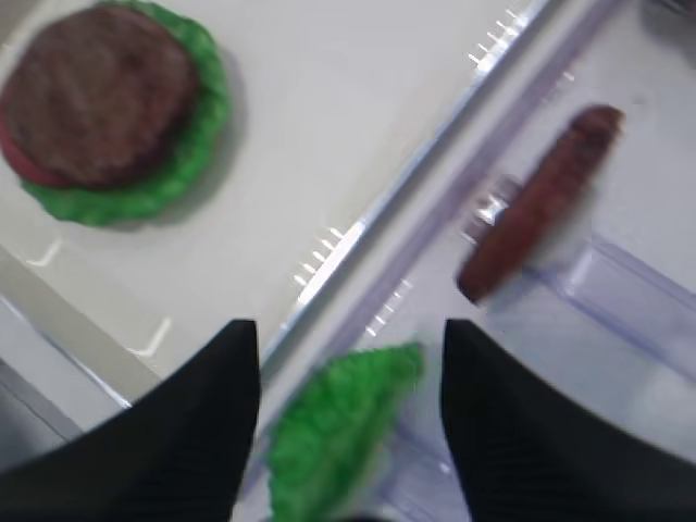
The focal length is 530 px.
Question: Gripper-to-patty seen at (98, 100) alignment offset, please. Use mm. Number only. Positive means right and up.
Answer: (-116, +39)

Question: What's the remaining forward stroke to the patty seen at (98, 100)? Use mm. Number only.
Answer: 152

